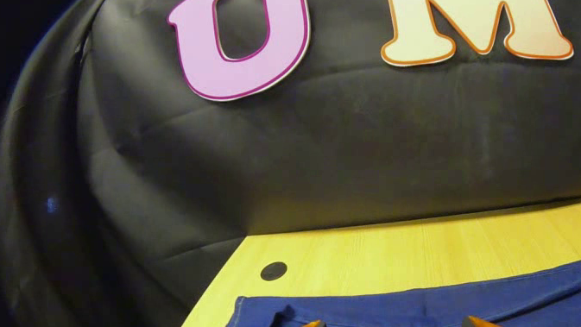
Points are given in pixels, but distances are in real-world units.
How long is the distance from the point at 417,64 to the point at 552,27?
260 millimetres

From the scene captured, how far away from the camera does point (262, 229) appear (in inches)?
22.67

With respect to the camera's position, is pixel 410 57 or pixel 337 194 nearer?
pixel 410 57

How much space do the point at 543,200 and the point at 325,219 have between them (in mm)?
445

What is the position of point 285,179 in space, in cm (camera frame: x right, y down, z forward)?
(-1.0, 3.2, 50.9)

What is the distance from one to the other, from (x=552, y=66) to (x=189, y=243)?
2.736ft

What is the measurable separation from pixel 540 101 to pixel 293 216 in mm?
519

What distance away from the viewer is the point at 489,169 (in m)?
0.379

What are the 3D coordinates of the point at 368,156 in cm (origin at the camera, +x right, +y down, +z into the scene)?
(12.7, -1.4, 44.2)

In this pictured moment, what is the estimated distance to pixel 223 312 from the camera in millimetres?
401

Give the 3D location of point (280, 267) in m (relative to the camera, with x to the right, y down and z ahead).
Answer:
(-0.028, 0.210, 0.478)

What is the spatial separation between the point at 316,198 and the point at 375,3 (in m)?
0.394

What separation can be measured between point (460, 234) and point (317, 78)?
382mm

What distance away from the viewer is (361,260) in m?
0.421

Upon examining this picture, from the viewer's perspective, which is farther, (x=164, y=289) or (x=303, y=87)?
(x=164, y=289)

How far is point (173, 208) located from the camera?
58.7cm

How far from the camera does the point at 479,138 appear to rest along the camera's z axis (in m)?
0.366

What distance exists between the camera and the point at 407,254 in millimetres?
392

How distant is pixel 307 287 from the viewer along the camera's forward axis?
1.315 feet

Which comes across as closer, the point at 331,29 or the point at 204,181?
the point at 331,29

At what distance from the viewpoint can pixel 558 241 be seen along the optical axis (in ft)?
0.887
